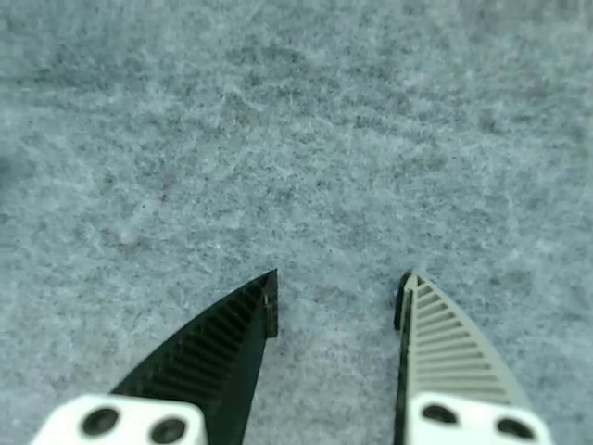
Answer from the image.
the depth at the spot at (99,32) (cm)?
It's roughly 11.5 cm from the lens.
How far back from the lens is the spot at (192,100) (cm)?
Looks like 11.6 cm.
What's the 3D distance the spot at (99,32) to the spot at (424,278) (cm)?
Estimated: 11.2 cm.
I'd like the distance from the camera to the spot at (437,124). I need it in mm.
Close to 112 mm.
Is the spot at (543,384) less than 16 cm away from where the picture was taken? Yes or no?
Yes
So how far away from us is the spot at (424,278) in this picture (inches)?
Its depth is about 4.5 in.
